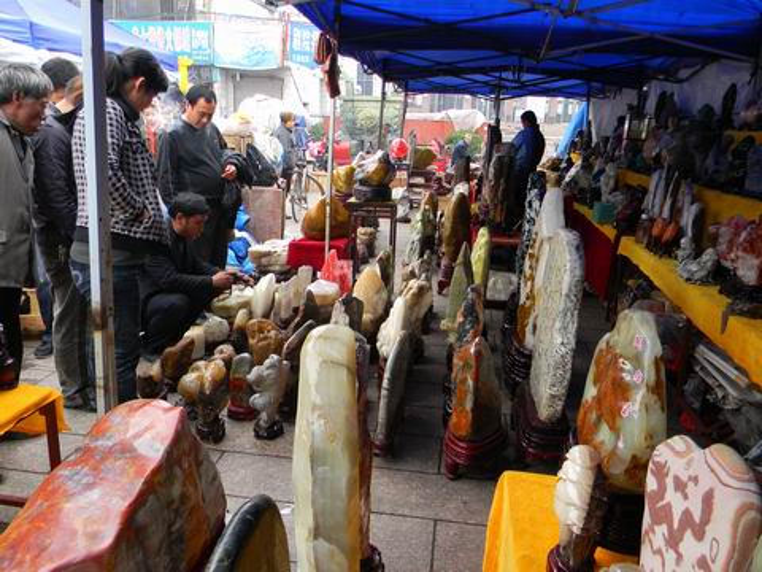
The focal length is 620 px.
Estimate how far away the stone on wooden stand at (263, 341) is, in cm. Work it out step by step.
Edge pixels: (260, 318), (260, 364)
True size ≈ 23.9 cm
Size in the image = 364 - 318 = 46 px
Distance = focal length · true size / size in the image = 620 · 23.9 / 46 = 322.1 cm
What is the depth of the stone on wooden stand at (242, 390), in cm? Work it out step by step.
Edge pixels: (240, 353), (242, 421)
True size ≈ 34.3 cm
Size in the image = √((242 - 240)² + (421 - 353)²) = 68 px
Distance = focal length · true size / size in the image = 620 · 34.3 / 68 = 312.7 cm
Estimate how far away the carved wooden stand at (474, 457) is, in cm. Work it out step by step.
Edge pixels: (441, 457), (505, 456)
True size ≈ 26.1 cm
Size in the image = √((505 - 441)² + (457 - 456)²) = 64 px
Distance = focal length · true size / size in the image = 620 · 26.1 / 64 = 252.8 cm
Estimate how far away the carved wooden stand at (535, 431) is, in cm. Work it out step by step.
Edge pixels: (528, 383), (528, 466)
True size ≈ 31.0 cm
Size in the image = 466 - 383 = 83 px
Distance = focal length · true size / size in the image = 620 · 31.0 / 83 = 231.6 cm
